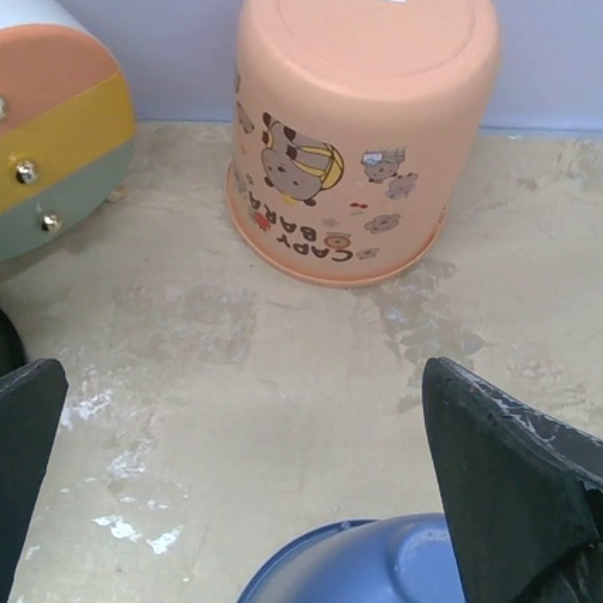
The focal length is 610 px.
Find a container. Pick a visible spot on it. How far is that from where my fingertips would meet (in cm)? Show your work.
Where the fingertips would meet: at (245, 368), depth ~ 14.8 cm
Container: at (370, 33), depth ~ 44.8 cm
Forward = object depth - fingertip depth = 44.8 - 14.8 = 30.0 cm
Right of the fingertips ~ 7.7 cm
Down from the fingertips ~ -19.8 cm
Straight-line distance = sqrt(forward**2 + right**2 + down**2) = sqrt(30.0**2 + 7.7**2 + (-19.8)**2) = 36.8 cm
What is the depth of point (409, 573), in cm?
25.5
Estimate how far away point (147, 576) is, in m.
0.491
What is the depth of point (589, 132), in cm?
73.9
